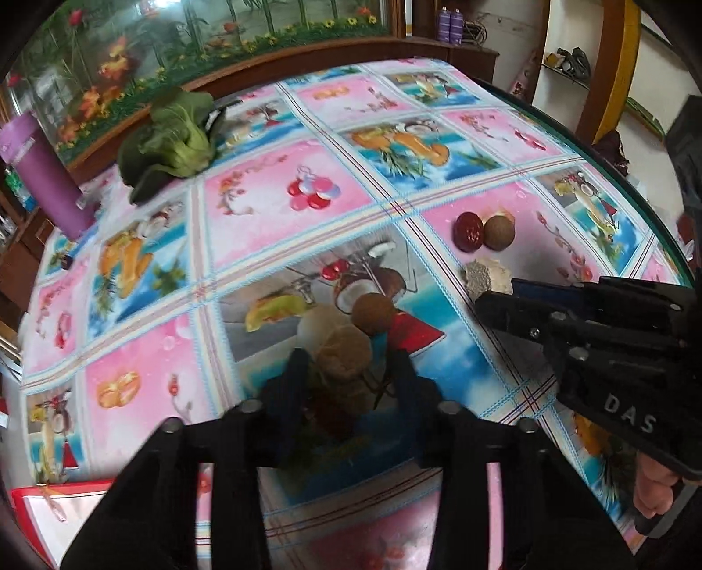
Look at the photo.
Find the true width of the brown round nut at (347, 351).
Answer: about 2.2 centimeters
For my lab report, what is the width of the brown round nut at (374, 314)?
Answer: about 2.0 centimeters
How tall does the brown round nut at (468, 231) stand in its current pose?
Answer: about 1.6 centimeters
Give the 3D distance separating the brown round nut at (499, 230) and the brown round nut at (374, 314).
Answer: about 9.8 centimeters
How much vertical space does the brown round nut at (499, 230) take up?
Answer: about 1.9 centimeters
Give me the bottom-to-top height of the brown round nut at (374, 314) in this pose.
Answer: about 1.9 centimeters
